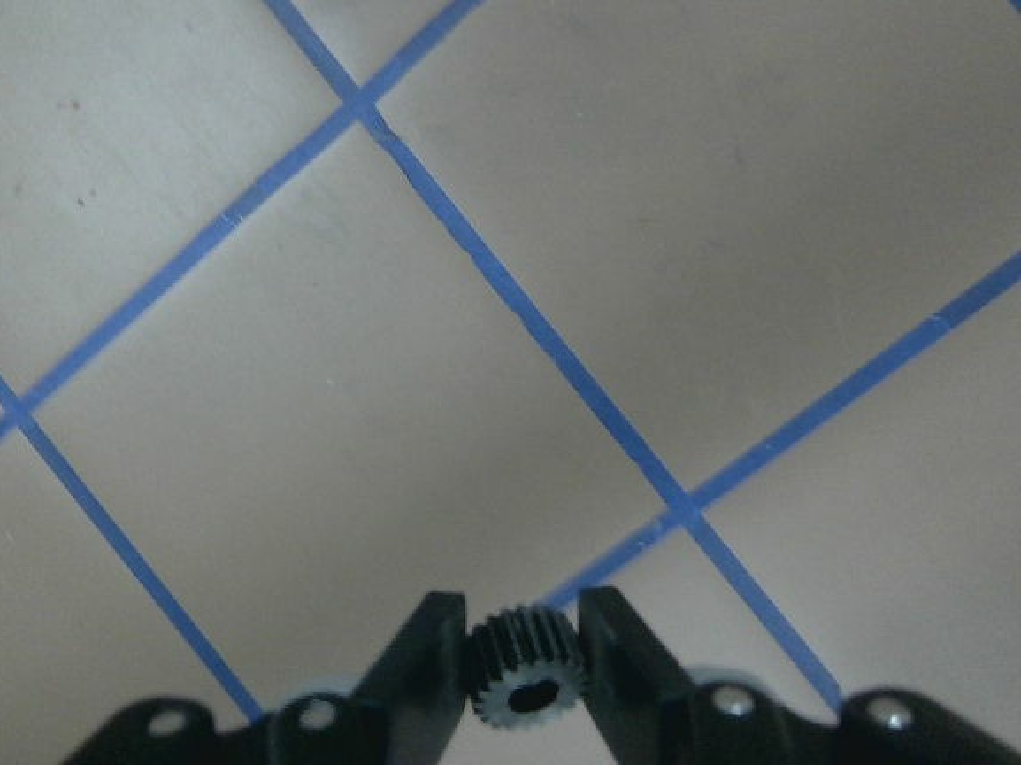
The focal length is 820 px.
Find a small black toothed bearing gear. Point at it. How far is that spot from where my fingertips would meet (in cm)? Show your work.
Where the fingertips would meet: pixel (518, 636), depth ≈ 16.0 cm
Small black toothed bearing gear: pixel (522, 654), depth ≈ 14.1 cm
Forward = object depth - fingertip depth = 14.1 - 16.0 = -1.9 cm
Right of the fingertips ≈ -0.1 cm
Down from the fingertips ≈ -0.4 cm
Total distance = sqrt(forward^2 + right^2 + down^2) = sqrt((-1.9)^2 + (-0.1)^2 + (-0.4)^2) = 1.9 cm
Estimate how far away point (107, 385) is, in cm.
42.2
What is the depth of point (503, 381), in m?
0.387
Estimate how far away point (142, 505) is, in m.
0.427
